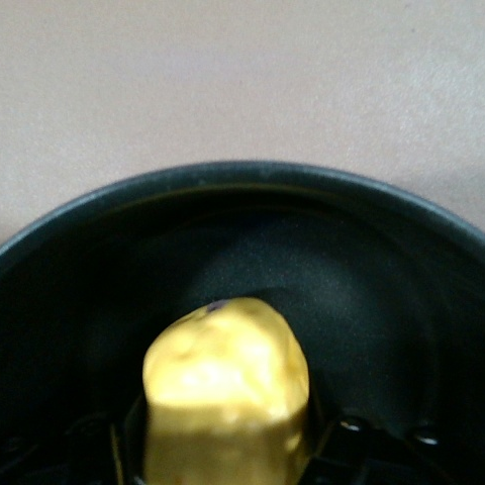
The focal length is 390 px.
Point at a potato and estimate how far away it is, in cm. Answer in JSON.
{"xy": [225, 389], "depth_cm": 11.9}
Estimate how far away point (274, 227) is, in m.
0.157
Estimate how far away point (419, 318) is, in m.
0.155
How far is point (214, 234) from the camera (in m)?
0.158
